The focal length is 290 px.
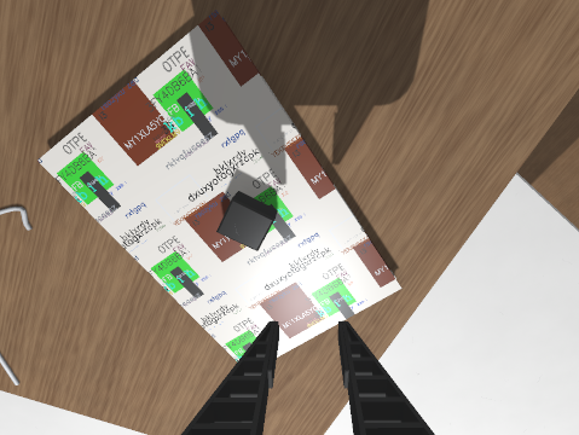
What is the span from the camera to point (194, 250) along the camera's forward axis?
24.3 cm

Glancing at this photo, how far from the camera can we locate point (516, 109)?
0.674 feet

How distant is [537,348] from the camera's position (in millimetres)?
278

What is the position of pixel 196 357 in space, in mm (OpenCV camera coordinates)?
(-91, 140, 302)

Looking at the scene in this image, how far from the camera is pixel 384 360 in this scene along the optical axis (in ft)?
0.96

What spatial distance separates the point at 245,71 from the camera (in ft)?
0.64

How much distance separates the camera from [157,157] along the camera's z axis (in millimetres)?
219

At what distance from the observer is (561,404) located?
11.87 inches

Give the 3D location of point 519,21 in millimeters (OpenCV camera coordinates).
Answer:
(158, -135, 187)

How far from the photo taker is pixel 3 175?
249 mm

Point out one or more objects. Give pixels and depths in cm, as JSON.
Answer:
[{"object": "block", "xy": [247, 220], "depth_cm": 20.7}, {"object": "book", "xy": [187, 179], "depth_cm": 22.3}]
